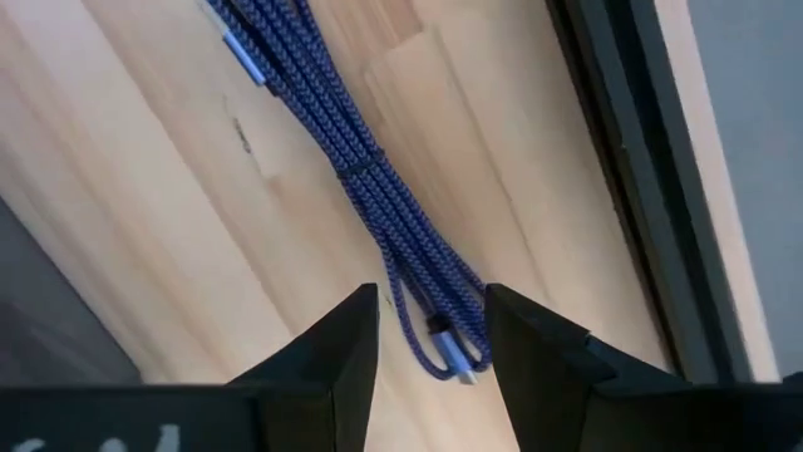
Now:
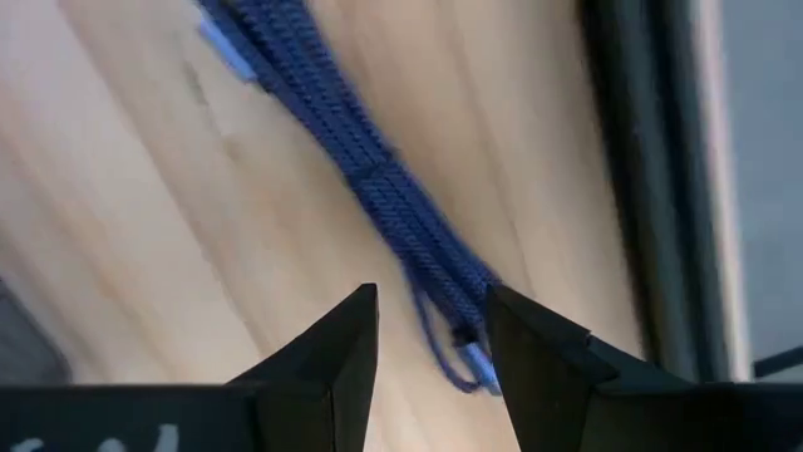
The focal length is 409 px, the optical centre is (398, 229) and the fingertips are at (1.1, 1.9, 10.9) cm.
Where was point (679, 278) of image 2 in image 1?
[684, 279]
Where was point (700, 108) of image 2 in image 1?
[678, 110]
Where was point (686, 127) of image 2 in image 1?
[669, 132]
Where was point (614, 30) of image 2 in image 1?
[589, 44]
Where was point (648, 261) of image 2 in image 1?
[653, 267]
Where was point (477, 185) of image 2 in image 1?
[482, 194]
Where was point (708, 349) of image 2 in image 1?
[723, 349]
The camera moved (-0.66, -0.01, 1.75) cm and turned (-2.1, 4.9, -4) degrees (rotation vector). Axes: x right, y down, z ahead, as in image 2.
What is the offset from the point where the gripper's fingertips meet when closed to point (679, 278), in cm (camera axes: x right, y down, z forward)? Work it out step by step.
Match in image 1: (684, 279)
Lens distortion: small
Corrected for the turn = (684, 279) rotated by (2.1, -4.9, 4) degrees = (630, 279)
Parallax in x = 630 - 679 = -49 px
Pixels from centre = 630 - 398 = 232 px
Depth = (focal length · move right - pixels from centre · move ahead) / parallax = (409 · (-0.66) - 232 · 1.75) / (-49) = (-269.94 - 406) / (-49) = -675.94 / (-49) = 13.8 cm
Right of the camera = (x - centre x) · depth / focal length = (679 - 398) · 13.8 / 409 = 9.5 cm
Down from the camera = (y - centre y) · depth / focal length = (278 - 229) · 13.8 / 409 = 1.7 cm
Offset = (right, down, depth) - fingertips = (9.5, 1.7, 13.8) - (1.1, 1.9, 10.9) = (8.4, -0.2, 2.9) cm
Would the fingertips close on that exact spot? no
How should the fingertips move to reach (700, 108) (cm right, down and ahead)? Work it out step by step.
Match in image 1: (678, 110)
Lens distortion: small
Corrected for the turn = (678, 110) rotated by (2.1, -4.9, 4) degrees = (639, 118)
Parallax in x = 639 - 700 = -61 px
Pixels from centre = 639 - 398 = 241 px
Depth = (focal length · move right - pixels from centre · move ahead) / parallax = (409 · (-0.66) - 241 · 1.75) / (-61) = (-269.94 - 421.75) / (-61) = -691.69 / (-61) = 11.3 cm
Right of the camera ≈ 8.5 cm
Down from the camera ≈ -3.4 cm
Offset = (right, down, depth) - fingertips = (8.5, -3.4, 11.3) - (1.1, 1.9, 10.9) = (7.4, -5.3, 0.4) cm
Would the fingertips close on that exact spot? no
